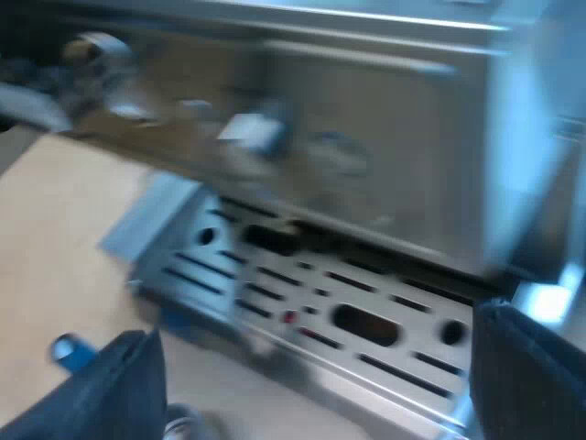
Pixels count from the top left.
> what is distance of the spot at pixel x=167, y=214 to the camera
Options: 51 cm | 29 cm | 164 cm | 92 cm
51 cm
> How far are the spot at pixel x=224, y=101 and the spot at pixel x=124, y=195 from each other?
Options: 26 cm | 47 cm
47 cm
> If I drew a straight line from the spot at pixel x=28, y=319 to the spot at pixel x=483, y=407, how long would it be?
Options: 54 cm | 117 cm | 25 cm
54 cm
